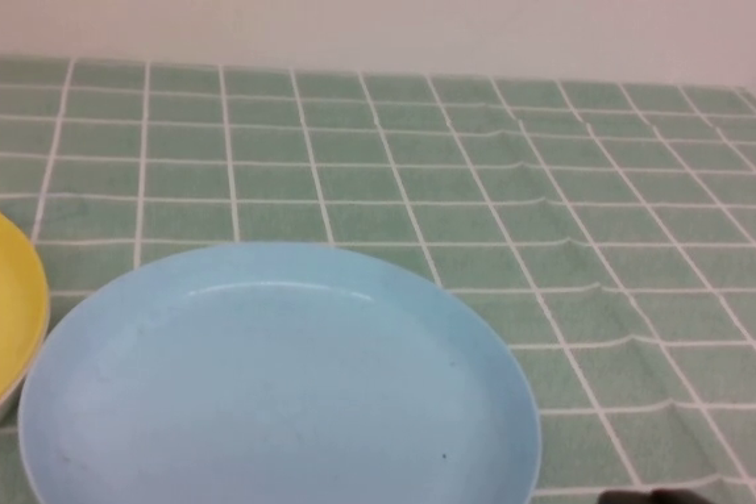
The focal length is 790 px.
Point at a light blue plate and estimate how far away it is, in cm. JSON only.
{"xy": [281, 433], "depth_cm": 30.2}
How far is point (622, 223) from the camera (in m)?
0.445
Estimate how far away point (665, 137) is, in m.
0.525
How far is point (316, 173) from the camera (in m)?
0.438
